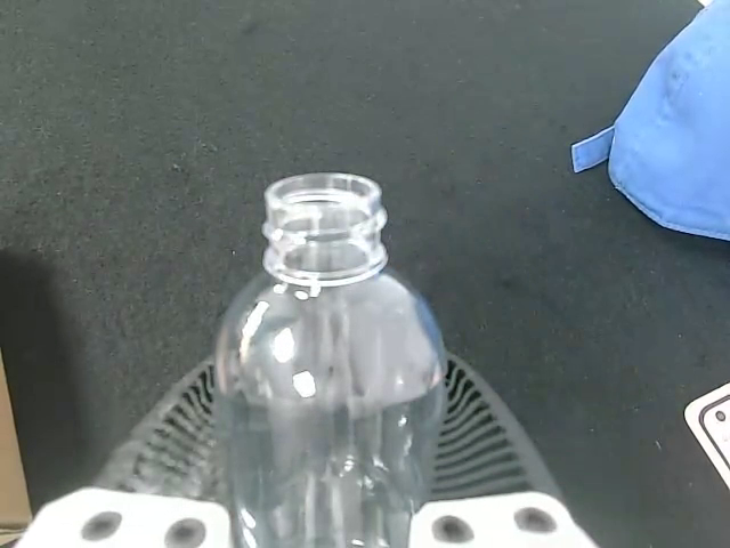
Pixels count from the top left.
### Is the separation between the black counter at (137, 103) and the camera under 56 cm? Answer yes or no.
yes

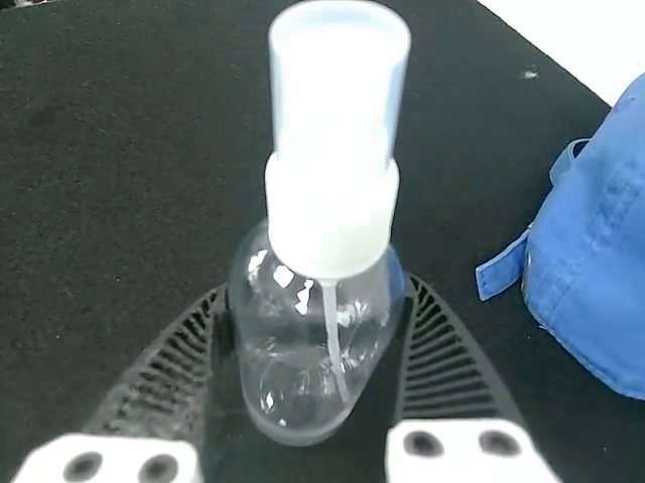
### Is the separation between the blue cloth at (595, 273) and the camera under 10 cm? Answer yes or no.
no

